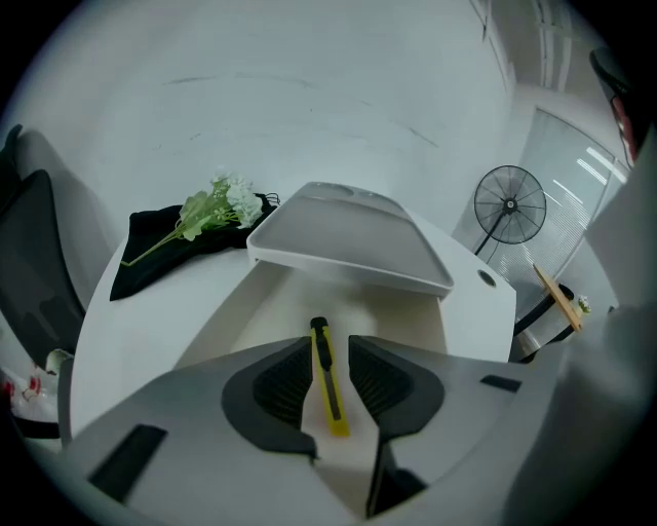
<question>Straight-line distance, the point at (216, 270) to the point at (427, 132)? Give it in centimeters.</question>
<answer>90.0 cm</answer>
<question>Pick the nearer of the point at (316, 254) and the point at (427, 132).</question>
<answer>The point at (316, 254)</answer>
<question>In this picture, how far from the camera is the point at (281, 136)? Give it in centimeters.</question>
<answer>31.3 cm</answer>
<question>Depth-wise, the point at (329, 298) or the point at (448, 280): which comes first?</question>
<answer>The point at (448, 280)</answer>
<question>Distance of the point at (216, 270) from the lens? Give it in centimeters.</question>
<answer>19.4 cm</answer>
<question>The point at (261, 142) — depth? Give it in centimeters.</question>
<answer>29.9 cm</answer>
